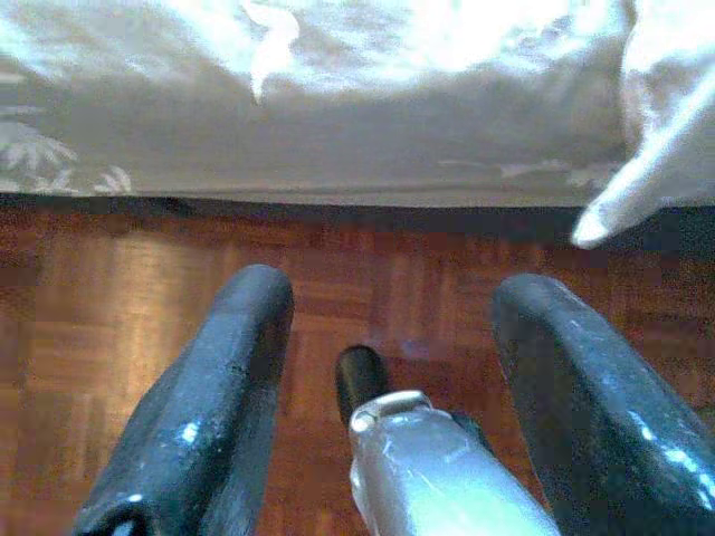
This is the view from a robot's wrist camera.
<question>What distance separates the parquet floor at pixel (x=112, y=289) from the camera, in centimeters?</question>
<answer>About 69.7 cm.</answer>
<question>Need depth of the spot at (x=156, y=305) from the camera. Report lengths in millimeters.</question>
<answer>About 693 mm.</answer>
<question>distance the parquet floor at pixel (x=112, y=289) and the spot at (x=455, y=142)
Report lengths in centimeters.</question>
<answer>About 59.9 cm.</answer>
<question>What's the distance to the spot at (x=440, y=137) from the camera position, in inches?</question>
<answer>About 12.1 in.</answer>
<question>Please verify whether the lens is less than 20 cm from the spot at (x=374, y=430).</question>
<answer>No.</answer>
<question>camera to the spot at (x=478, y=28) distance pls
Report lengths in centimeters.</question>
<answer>About 24.2 cm.</answer>
